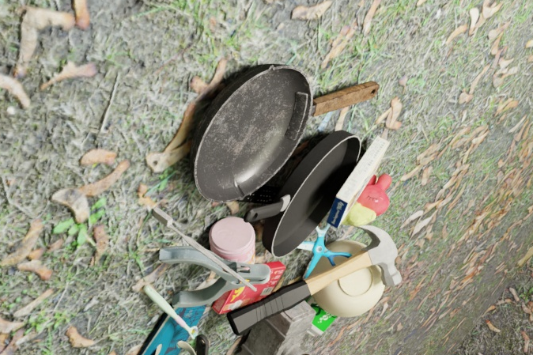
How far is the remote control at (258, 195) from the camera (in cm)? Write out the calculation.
Edge pixels: (238, 201), (280, 187)
True size across the view: about 6.6 cm
Apparent size = sqrt((280 - 238)^2 + (201 - 187)^2) = 44 px
Focal length: about 730 px
Distance from the camera = focal length * true size / apparent size = 730 * 6.6 / 44 = 109.5 cm
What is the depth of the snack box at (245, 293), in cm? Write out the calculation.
Edge pixels: (218, 314), (284, 265)
True size across the view: about 14.3 cm
Apparent size = sqrt((284 - 218)^2 + (314 - 265)^2) = 82 px
Distance from the camera = focal length * true size / apparent size = 730 * 14.3 / 82 = 127.3 cm
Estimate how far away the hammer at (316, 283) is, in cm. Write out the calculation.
Edge pixels: (227, 315), (395, 261)
True size across the view: about 30.9 cm
Apparent size = sqrt((395 - 227)^2 + (315 - 261)^2) = 176 px
Distance from the camera = focal length * true size / apparent size = 730 * 30.9 / 176 = 128.2 cm
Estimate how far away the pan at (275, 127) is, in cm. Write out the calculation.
Edge pixels: (216, 202), (366, 82)
True size across the view: about 26.0 cm
Apparent size = sqrt((366 - 216)^2 + (202 - 82)^2) = 192 px
Distance from the camera = focal length * true size / apparent size = 730 * 26.0 / 192 = 98.9 cm
